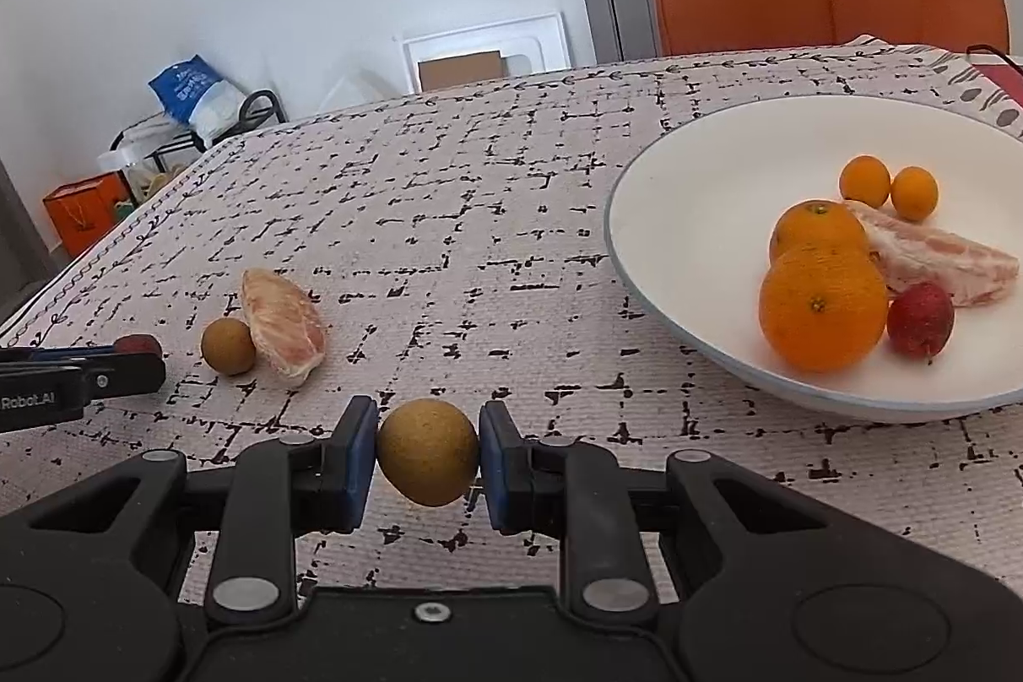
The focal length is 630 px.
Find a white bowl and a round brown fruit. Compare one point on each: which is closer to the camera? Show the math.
White bowl: at (694, 178), depth: about 25.5 cm
Round brown fruit: at (428, 452), depth: about 11.7 cm
Comparison: 11.7 < 25.5
Closer to the camera: round brown fruit
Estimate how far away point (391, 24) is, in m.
1.730
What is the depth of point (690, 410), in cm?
18.5
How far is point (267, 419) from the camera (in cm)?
23.9
